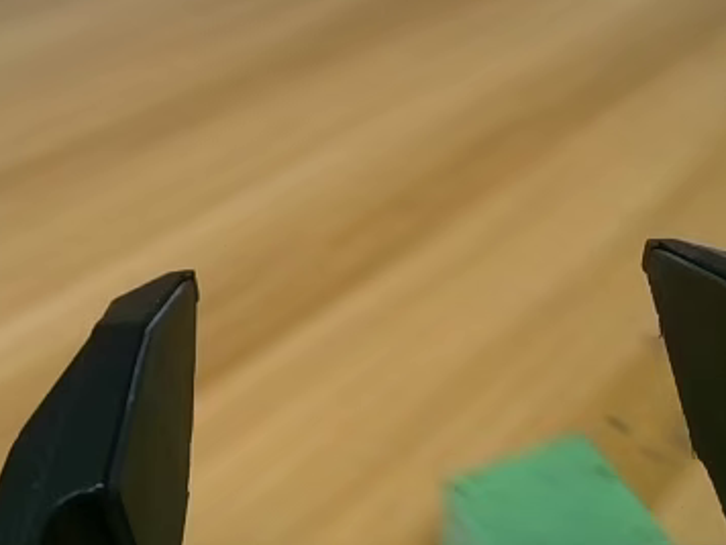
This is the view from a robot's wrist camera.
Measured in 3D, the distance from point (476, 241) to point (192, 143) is 6.7in.
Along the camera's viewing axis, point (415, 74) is 19.4in out.
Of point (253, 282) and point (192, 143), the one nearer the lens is point (253, 282).
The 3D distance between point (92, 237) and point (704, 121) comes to 12.5in.
